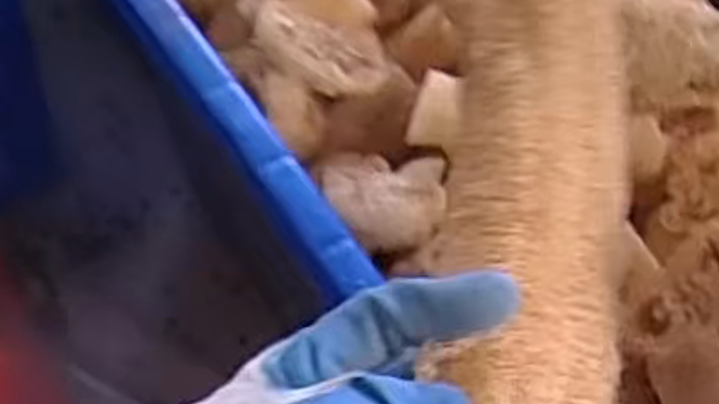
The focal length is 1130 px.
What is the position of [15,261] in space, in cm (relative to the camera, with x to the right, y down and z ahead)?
(-30.8, 5.5, 108.5)

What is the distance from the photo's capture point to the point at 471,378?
0.369 metres

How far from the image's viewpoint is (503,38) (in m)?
0.438

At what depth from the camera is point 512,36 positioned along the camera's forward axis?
0.437 metres

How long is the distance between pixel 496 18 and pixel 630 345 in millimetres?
243

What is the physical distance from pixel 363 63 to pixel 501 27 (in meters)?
0.306

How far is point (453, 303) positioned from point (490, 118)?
0.272 ft

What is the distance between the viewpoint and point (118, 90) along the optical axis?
123.0 centimetres

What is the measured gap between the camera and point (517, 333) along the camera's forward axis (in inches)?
14.82

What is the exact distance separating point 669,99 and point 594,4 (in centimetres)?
24.7

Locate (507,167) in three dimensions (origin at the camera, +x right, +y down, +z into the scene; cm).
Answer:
(5.4, -1.3, 41.2)

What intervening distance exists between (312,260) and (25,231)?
1.914ft

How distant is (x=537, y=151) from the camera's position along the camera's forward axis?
16.25 inches

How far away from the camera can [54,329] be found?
1.055 meters

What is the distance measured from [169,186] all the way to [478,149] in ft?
2.437

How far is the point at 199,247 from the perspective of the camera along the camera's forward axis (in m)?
1.097

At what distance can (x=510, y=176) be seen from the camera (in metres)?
0.410

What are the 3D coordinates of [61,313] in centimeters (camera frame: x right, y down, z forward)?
(-26.3, 10.1, 106.2)
